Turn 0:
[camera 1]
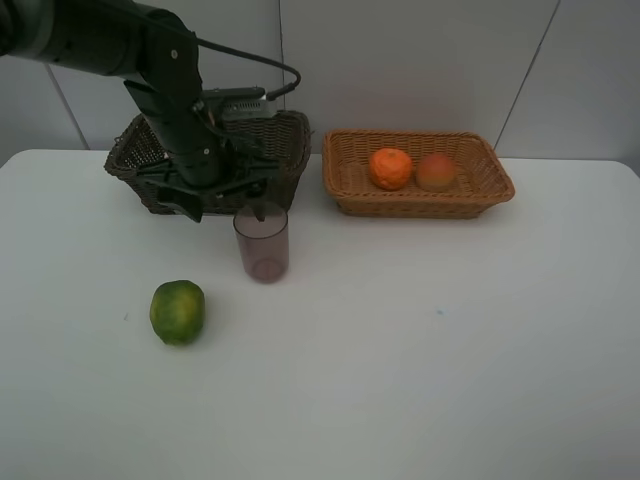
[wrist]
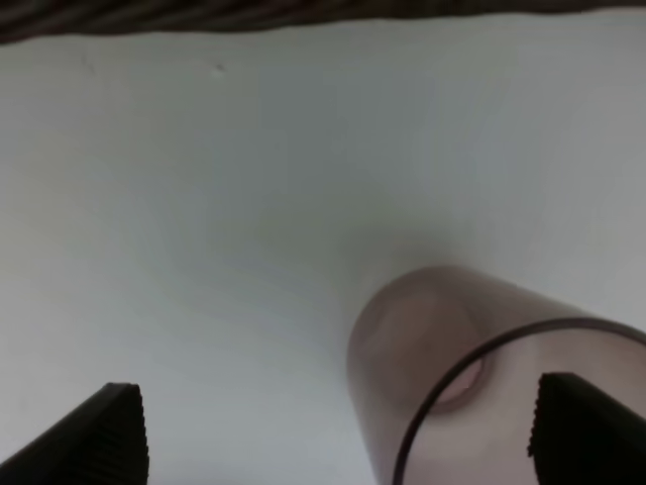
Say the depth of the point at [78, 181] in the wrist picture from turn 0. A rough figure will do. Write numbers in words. Nineteen centimetres
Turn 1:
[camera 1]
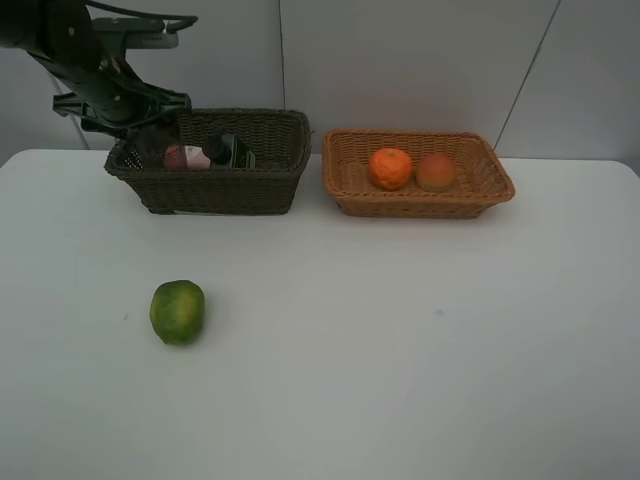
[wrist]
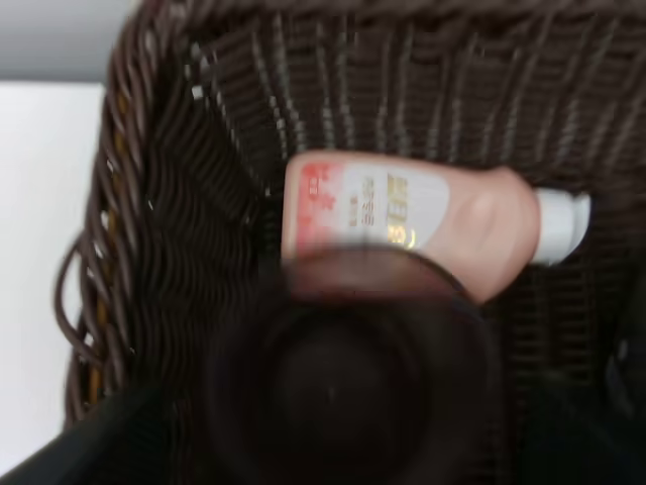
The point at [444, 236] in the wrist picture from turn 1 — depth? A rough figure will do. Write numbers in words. Twenty centimetres
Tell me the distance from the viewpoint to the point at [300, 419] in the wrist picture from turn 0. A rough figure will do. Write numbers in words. Twenty centimetres
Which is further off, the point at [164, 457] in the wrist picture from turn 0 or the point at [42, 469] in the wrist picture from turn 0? The point at [164, 457] in the wrist picture from turn 0
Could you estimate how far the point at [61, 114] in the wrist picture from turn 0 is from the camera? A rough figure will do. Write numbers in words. Nineteen centimetres
